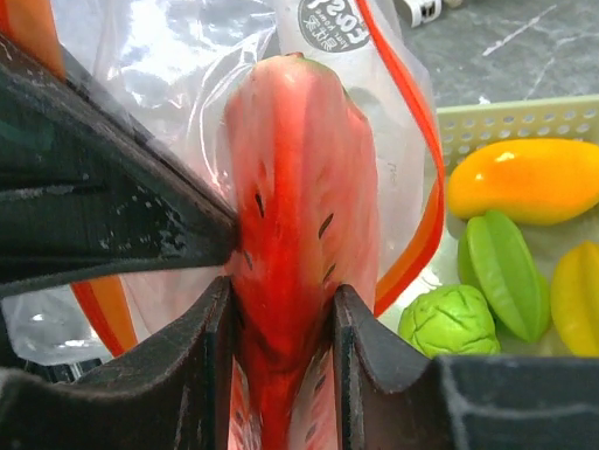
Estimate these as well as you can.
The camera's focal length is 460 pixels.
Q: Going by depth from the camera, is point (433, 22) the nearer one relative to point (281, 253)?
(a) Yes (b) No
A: b
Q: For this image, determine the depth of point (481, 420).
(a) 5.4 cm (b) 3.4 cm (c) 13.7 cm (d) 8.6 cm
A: b
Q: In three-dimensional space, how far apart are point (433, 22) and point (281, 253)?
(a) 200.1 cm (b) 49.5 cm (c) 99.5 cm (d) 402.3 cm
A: b
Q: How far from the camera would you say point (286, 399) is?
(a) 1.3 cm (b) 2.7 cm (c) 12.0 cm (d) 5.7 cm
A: c
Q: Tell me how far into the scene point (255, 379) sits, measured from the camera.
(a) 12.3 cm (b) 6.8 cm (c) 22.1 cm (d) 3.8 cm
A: a
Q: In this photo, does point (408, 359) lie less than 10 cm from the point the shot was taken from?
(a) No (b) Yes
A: b
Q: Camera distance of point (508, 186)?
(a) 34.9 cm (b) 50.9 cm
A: a
